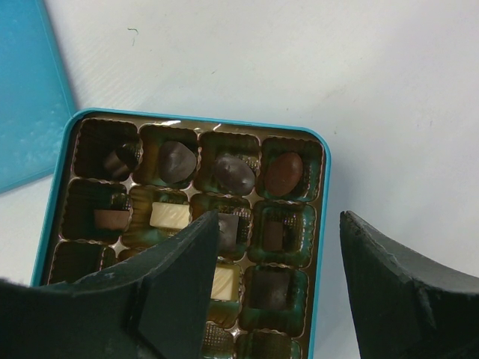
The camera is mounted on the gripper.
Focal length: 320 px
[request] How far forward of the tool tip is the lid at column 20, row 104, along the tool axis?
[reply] 148 millimeters
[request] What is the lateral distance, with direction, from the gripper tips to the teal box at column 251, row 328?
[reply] left by 18 millimeters
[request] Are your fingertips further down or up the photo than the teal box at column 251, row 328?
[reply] up
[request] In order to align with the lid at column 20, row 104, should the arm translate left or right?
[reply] left
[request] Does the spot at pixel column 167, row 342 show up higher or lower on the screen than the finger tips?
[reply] lower
